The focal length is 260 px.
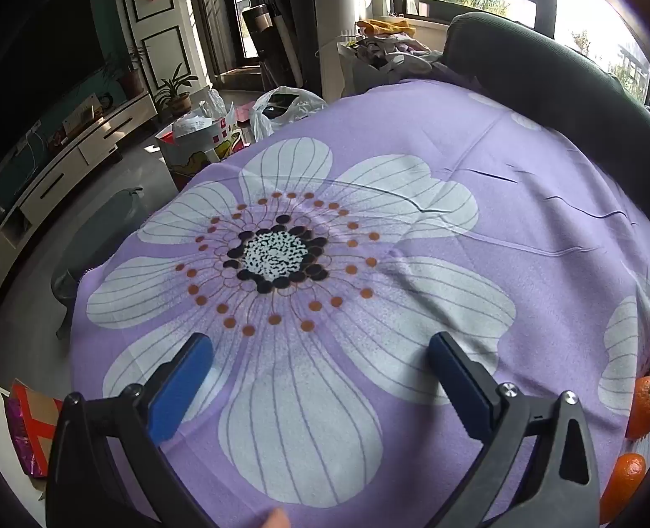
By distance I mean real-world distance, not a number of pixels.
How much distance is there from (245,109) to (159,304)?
1535 mm

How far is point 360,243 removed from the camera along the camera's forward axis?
0.14 m

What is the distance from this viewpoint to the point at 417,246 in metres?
0.13

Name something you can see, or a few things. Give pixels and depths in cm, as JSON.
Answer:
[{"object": "purple flowered cloth", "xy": [530, 166], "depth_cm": 17.8}]

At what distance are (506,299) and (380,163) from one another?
0.13 meters

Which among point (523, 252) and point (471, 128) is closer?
point (523, 252)

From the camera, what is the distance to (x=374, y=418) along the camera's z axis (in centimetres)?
8.7

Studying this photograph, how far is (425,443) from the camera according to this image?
0.08 m

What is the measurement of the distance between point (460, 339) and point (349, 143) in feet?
0.55

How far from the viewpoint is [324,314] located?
0.374 feet

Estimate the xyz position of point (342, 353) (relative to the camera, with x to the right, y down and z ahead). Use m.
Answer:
(0.008, 0.038, 0.104)

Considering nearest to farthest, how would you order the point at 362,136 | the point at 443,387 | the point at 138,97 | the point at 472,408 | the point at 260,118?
the point at 472,408, the point at 443,387, the point at 362,136, the point at 260,118, the point at 138,97

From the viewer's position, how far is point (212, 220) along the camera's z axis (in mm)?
154

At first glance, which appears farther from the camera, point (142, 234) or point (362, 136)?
point (362, 136)

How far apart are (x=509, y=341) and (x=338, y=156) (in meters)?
0.17

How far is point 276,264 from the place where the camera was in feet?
0.43

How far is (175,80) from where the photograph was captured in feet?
4.27

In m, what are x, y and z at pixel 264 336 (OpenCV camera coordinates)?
(-0.027, 0.033, 0.109)
